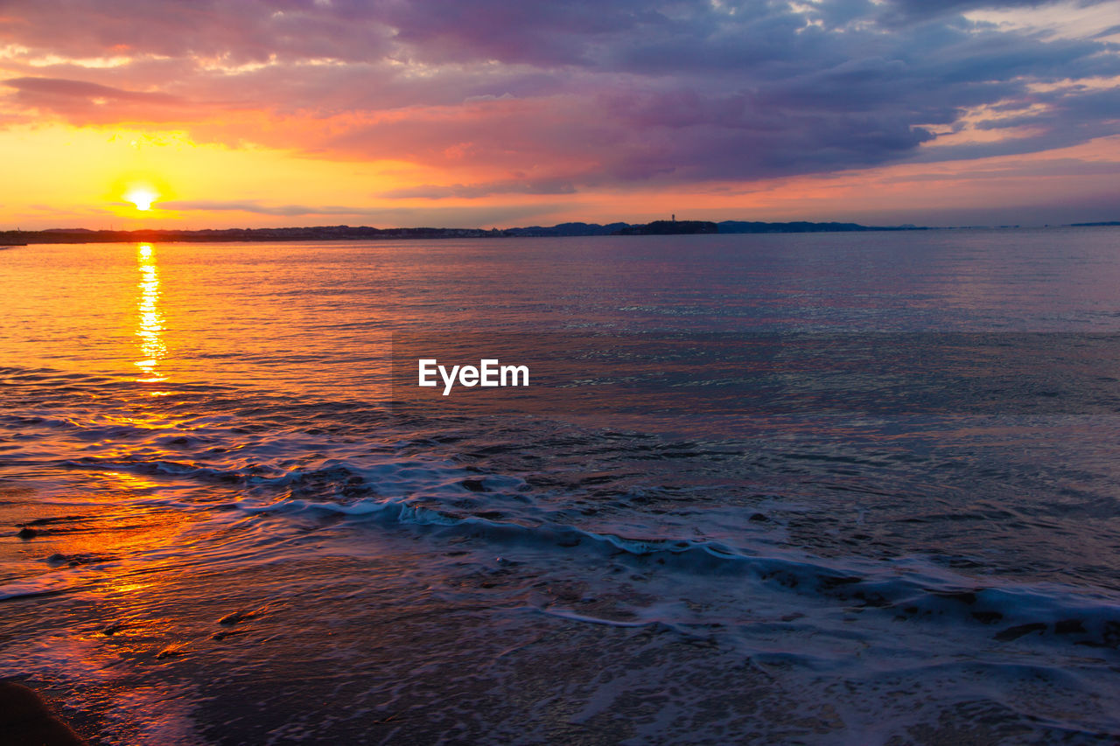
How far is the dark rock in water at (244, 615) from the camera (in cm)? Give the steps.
Edge pixels: (218, 623), (265, 607)
Real span ≈ 38.7 cm
Span in pixels = √((265 − 218)² + (623 − 607)²) = 50 px
Focal length ≈ 690 px
Distance = focal length × real span ÷ span in pixels = 690 × 38.7 ÷ 50 = 534.1 cm
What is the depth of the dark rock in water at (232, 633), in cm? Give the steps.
Edge pixels: (211, 637), (248, 630)
Real span ≈ 27.7 cm
Span in pixels = √((248 − 211)² + (637 − 630)²) = 38 px
Distance = focal length × real span ÷ span in pixels = 690 × 27.7 ÷ 38 = 503.0 cm
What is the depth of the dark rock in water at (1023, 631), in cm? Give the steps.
Edge pixels: (994, 639), (1046, 624)
Real span ≈ 42.3 cm
Span in pixels = √((1046 − 994)² + (639 − 624)²) = 54 px
Distance = focal length × real span ÷ span in pixels = 690 × 42.3 ÷ 54 = 540.5 cm
